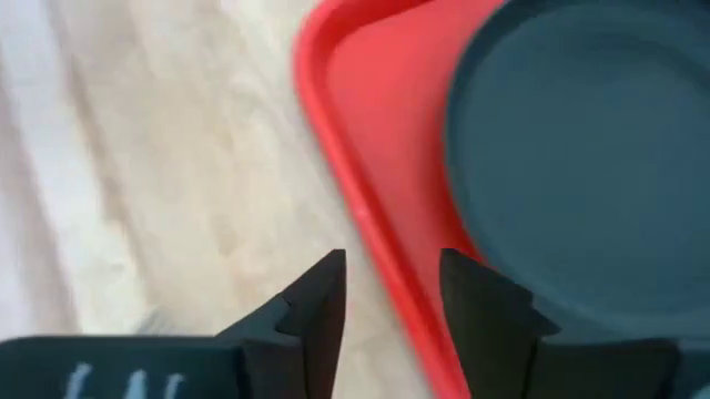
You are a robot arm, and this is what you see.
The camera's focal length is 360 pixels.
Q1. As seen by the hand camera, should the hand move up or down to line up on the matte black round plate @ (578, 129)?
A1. up

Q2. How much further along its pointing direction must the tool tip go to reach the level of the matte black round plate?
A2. 5.8 inches

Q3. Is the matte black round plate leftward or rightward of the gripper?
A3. right

